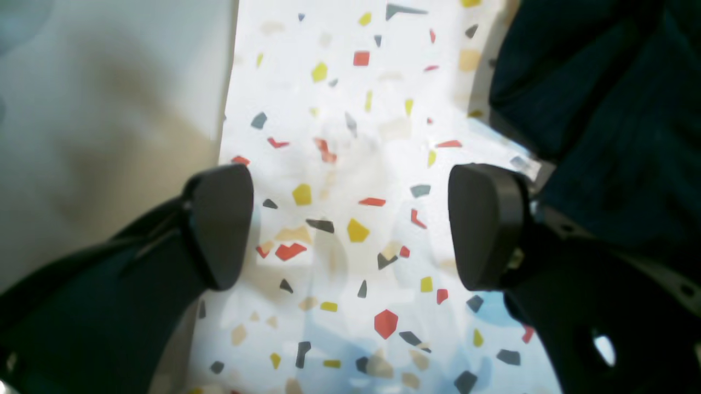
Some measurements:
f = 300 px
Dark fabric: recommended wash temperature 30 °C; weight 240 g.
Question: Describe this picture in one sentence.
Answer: Two black gripper fingers are open above a white surface with a speckled pattern of red, yellow, grey and beige chips, with a dark piece of fabric at the upper right.

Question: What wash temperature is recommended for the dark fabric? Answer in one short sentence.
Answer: The recommended wash temperature is 30 °C.

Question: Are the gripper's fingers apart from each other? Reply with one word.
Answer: Yes

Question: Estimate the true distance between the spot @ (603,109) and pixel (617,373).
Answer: approximately 13.9 cm

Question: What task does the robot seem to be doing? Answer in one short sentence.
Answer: It seems to be getting ready to handle the dark cloth, though nothing is in its grip yet.

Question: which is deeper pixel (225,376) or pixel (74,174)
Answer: pixel (74,174)

